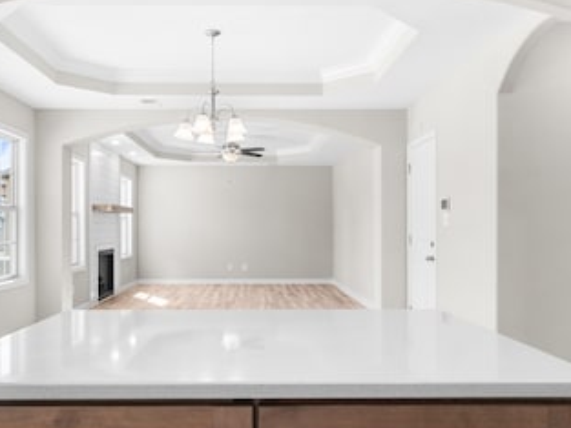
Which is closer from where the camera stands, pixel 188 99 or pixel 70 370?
pixel 70 370

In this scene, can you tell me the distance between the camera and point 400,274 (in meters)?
7.41

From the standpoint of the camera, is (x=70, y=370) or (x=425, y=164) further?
(x=425, y=164)

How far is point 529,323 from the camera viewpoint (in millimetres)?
4569

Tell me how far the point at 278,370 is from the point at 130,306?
8.15 metres

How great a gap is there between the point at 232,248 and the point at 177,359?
11.9m

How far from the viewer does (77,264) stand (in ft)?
27.5

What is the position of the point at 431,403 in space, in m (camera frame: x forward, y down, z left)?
(1.21, 0.34, -0.26)

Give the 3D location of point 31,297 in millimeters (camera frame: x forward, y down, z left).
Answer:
(6808, 861, 2601)

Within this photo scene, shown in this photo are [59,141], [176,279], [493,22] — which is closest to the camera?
[493,22]

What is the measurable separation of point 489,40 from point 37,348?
412cm

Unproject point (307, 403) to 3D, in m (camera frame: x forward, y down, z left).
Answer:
(1.19, 0.34, -0.04)

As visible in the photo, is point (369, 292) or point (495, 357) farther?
point (369, 292)

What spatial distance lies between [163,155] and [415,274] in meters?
6.27

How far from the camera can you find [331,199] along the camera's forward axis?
13.3 meters

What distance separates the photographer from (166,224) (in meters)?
13.0

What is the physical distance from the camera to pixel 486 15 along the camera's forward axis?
4.29 metres

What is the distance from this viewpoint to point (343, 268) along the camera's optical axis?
12053mm

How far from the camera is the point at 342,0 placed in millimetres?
4083

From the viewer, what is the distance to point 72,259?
7821mm

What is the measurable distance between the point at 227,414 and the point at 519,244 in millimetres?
3764

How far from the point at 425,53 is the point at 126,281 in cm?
825

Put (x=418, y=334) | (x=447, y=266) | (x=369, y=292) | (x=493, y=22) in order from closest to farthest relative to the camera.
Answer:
(x=418, y=334) → (x=493, y=22) → (x=447, y=266) → (x=369, y=292)
